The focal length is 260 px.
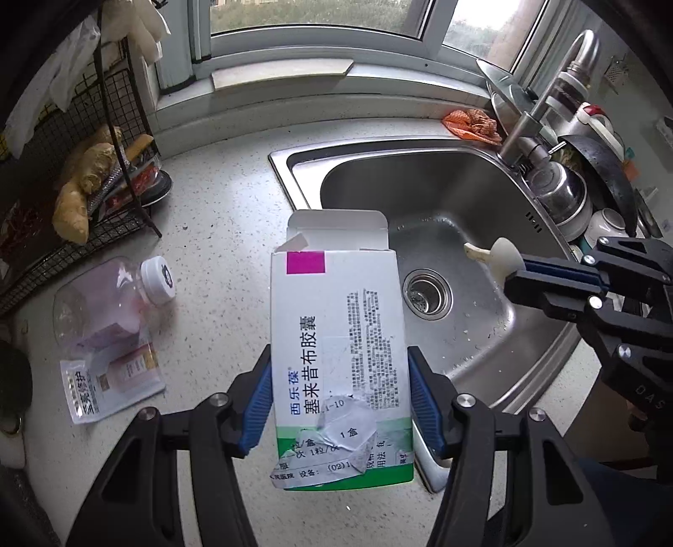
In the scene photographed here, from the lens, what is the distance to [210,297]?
0.207 m

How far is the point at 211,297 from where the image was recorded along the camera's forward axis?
0.207 m

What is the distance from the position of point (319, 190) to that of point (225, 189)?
0.109m

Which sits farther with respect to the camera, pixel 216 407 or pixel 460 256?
pixel 460 256

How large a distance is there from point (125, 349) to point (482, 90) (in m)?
0.800

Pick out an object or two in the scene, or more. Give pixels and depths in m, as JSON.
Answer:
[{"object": "counter", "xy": [219, 219], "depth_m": 0.241}, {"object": "medicine box", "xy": [339, 337], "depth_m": 0.099}]

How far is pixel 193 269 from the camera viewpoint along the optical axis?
0.214m

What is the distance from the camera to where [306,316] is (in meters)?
0.102

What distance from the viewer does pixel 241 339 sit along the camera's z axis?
0.197 m

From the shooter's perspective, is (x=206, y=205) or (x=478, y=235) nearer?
(x=206, y=205)

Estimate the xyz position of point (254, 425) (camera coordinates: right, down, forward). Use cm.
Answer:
(-2.9, 4.8, 7.4)

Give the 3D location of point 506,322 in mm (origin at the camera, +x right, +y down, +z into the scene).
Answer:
(358, 85, 463)

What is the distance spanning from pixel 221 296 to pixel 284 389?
14.6 centimetres

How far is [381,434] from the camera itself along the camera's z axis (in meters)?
0.087

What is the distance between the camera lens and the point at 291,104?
0.955ft

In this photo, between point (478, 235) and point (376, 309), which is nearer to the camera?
point (376, 309)

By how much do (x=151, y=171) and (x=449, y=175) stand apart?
0.457 meters

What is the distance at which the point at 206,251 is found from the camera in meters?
0.224
